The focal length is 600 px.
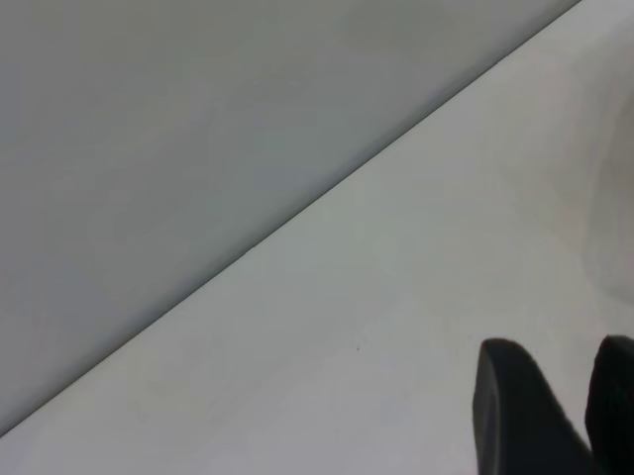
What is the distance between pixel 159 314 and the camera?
51.9 centimetres

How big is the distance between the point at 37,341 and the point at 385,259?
0.27m

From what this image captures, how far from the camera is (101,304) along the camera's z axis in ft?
1.56

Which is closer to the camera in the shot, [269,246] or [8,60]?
[8,60]

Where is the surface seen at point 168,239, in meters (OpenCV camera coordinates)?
(-0.121, -0.004, 0.474)

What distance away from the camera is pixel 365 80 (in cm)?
49.3

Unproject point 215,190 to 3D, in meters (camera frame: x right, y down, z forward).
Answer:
(-0.084, -0.042, 0.470)

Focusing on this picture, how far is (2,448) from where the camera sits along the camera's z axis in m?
0.47

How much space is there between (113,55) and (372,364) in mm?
263

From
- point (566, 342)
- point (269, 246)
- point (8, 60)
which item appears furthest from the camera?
point (269, 246)

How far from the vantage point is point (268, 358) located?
0.46m

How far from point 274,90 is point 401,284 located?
0.17m

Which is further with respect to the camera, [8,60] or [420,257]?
[420,257]

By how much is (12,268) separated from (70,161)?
0.09 metres

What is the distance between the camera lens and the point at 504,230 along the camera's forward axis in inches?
18.59

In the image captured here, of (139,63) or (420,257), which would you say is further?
(420,257)

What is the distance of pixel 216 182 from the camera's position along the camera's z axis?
46.5 centimetres

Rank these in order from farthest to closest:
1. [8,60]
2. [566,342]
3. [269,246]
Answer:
1. [269,246]
2. [566,342]
3. [8,60]

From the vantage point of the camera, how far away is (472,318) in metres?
0.44

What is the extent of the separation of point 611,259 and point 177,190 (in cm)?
31.7

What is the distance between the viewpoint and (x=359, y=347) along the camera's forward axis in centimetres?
44.6

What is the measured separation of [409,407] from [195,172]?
0.740 ft

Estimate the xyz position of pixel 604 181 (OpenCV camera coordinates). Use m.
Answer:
(0.218, -0.049, 0.476)
